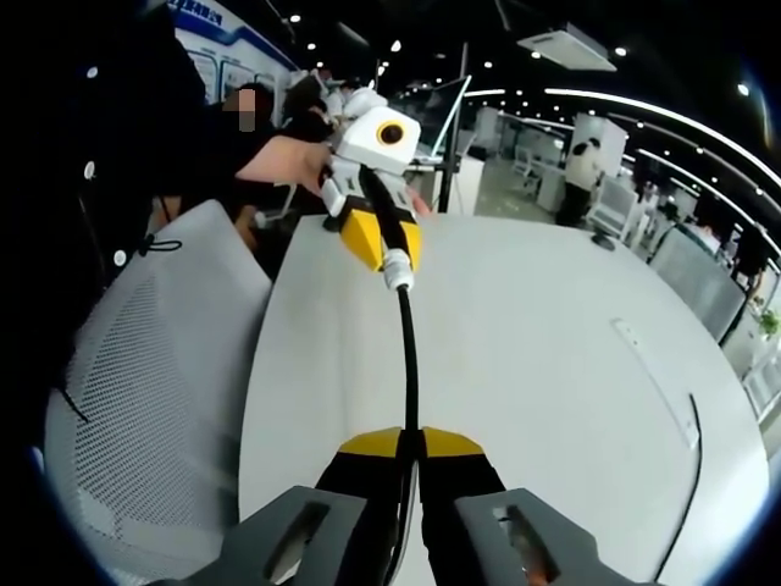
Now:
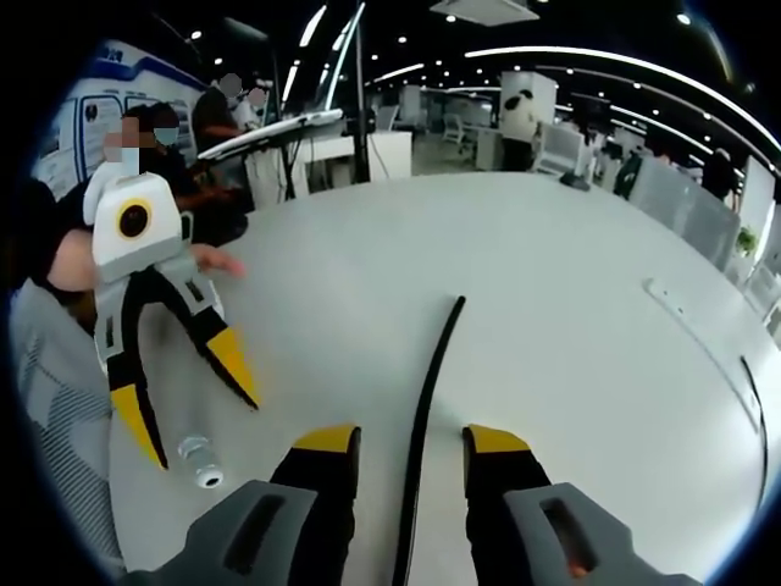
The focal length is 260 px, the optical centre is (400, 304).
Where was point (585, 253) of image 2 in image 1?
[577, 293]
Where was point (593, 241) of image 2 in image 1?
[589, 287]
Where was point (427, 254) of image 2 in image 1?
[481, 272]
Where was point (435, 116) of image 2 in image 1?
[507, 143]
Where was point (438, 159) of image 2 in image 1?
[503, 188]
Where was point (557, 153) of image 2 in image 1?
[610, 206]
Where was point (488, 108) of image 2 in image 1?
[560, 144]
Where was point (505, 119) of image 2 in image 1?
[571, 163]
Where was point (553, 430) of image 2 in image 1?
[522, 357]
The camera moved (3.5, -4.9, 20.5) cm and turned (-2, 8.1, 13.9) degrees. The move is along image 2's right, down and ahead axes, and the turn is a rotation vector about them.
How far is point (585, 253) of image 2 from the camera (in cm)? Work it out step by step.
Same point in image 1: (577, 293)
Lens distortion: too large to triangulate
Estimated depth ≈ 26.7 cm
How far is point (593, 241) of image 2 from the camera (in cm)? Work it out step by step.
Same point in image 1: (589, 287)
Lens distortion: too large to triangulate
Estimated depth ≈ 29.7 cm
